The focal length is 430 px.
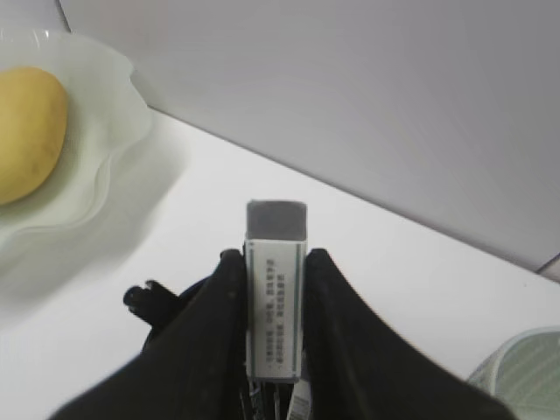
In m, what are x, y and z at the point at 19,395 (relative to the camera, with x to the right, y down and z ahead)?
(-0.137, 0.105, 0.225)

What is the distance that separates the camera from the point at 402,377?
0.065m

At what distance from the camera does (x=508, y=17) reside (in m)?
0.181

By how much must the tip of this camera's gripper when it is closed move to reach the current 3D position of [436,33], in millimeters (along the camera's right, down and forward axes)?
(73, -100, 80)

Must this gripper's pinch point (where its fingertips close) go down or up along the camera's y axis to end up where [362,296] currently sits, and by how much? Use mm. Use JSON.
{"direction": "down", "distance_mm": 37}

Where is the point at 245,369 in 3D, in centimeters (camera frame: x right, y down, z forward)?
(-1.0, 4.6, 11.3)

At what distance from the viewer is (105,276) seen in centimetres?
26.7

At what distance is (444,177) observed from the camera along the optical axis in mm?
261

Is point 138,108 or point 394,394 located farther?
point 138,108

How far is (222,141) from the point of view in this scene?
34.3cm

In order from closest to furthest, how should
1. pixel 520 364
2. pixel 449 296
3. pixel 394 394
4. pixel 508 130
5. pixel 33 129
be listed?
1. pixel 394 394
2. pixel 520 364
3. pixel 508 130
4. pixel 449 296
5. pixel 33 129

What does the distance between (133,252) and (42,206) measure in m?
0.079

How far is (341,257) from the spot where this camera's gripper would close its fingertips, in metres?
0.160

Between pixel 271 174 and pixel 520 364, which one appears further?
pixel 271 174

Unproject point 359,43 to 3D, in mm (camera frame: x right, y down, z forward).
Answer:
(40, -78, 224)

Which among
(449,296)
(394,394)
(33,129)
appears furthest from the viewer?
(33,129)

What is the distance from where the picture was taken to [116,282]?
264 millimetres

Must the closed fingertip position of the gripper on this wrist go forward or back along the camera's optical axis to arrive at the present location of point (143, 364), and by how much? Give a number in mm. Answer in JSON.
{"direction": "back", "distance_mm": 52}

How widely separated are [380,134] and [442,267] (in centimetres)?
9.6

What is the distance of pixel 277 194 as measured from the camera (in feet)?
1.016

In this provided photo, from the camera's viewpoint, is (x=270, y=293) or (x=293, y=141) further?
(x=293, y=141)

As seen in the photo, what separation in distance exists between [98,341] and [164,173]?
12.7 centimetres

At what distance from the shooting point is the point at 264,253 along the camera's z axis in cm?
10.9

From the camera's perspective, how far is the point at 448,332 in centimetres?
25.3

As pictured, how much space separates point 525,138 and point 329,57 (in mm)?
110

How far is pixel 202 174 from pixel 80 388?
157 mm
